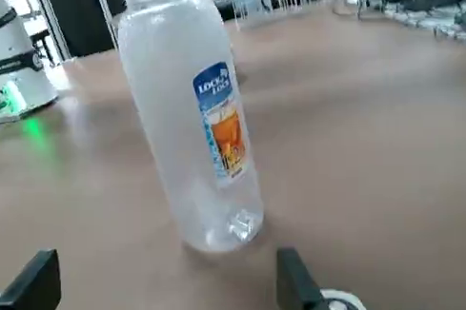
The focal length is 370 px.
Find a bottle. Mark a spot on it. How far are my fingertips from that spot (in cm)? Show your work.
Where the fingertips would meet: at (171, 250), depth ≈ 15.6 cm
Bottle: at (174, 46), depth ≈ 26.8 cm
Forward = object depth - fingertip depth = 26.8 - 15.6 = 11.2 cm
Right of the fingertips ≈ -0.4 cm
Down from the fingertips ≈ -10.9 cm
Straight-line distance = √(forward² + right² + down²) = √(11.2² + (-0.4)² + (-10.9)²) = 15.6 cm
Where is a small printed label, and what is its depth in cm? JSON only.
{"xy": [212, 86], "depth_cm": 28.3}
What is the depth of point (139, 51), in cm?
27.4
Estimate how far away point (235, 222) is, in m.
0.33
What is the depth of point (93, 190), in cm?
50.6
